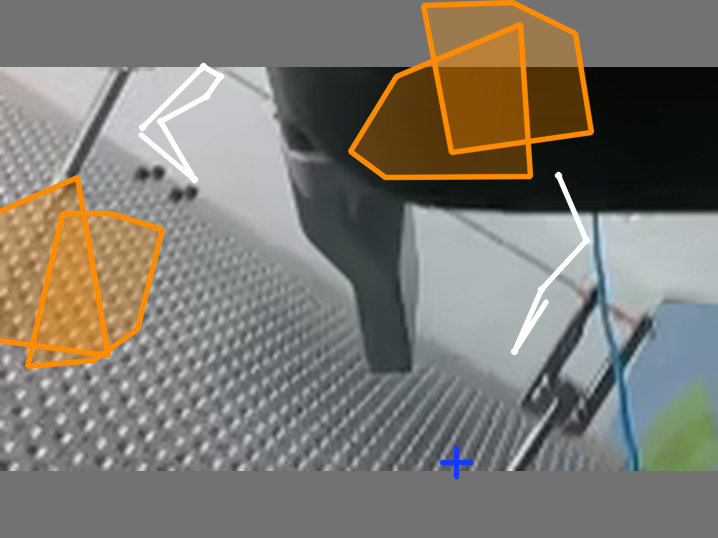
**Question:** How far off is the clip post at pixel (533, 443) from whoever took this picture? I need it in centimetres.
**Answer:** 47.9

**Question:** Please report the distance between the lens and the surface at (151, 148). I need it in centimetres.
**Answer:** 142.4

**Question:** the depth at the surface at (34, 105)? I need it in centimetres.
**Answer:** 91.0

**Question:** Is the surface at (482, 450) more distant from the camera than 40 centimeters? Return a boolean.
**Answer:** true

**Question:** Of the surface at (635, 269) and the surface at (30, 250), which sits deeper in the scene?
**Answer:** surface at (635, 269)

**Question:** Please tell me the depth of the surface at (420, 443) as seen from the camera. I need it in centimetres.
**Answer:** 67.6

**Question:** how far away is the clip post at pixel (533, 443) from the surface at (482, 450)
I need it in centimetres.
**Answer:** 24.6

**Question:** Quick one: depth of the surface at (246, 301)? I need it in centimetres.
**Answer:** 74.8

